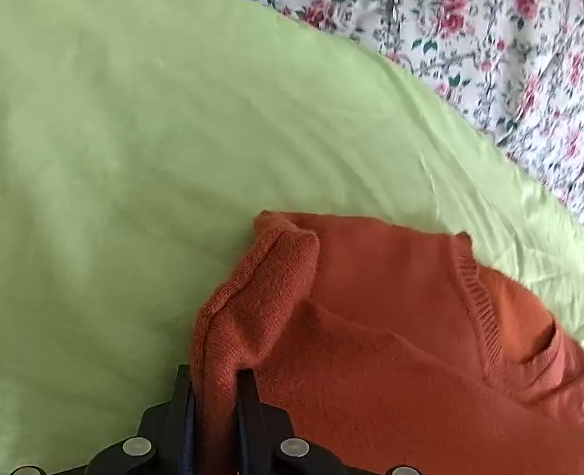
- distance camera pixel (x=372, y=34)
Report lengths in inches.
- Looks like 12.3 in.
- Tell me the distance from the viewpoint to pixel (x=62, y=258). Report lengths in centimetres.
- 11.4 cm, roughly.
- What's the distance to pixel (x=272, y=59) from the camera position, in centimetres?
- Close to 24.7 cm.
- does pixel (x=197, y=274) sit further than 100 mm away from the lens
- yep
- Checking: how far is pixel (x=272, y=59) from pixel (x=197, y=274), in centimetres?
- ~18.3 cm
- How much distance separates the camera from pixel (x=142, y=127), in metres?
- It's about 0.166 m away.
